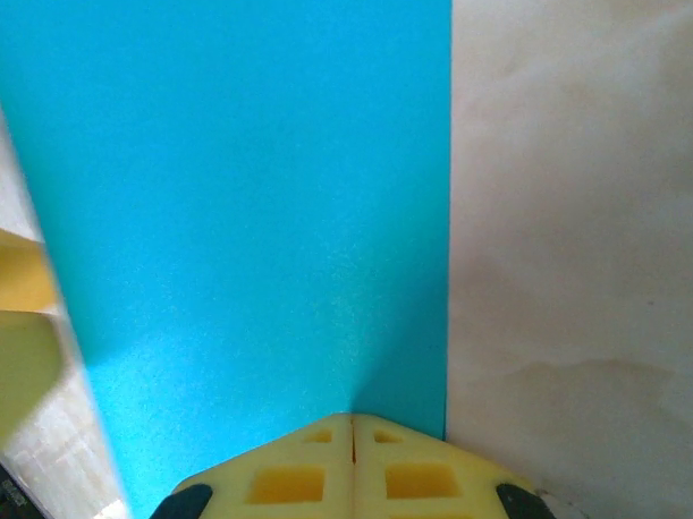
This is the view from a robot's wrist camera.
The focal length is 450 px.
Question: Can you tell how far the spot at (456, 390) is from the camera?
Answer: Seen from the camera, the spot at (456, 390) lies at a depth of 2.9 in.

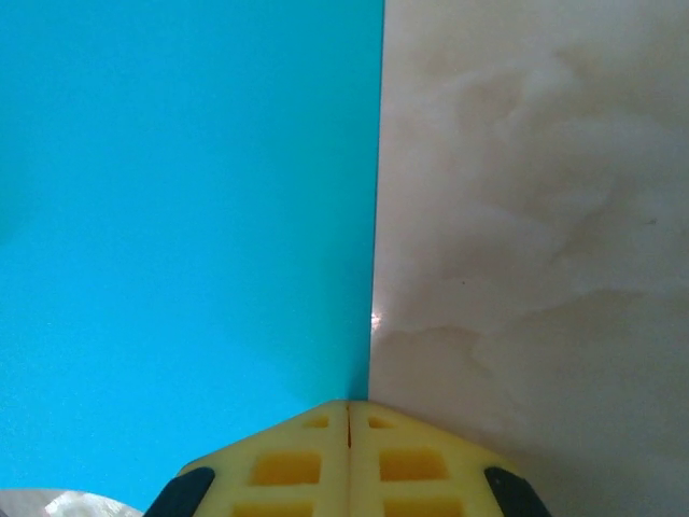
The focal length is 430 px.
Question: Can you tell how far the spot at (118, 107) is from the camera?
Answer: Seen from the camera, the spot at (118, 107) lies at a depth of 3.8 in.

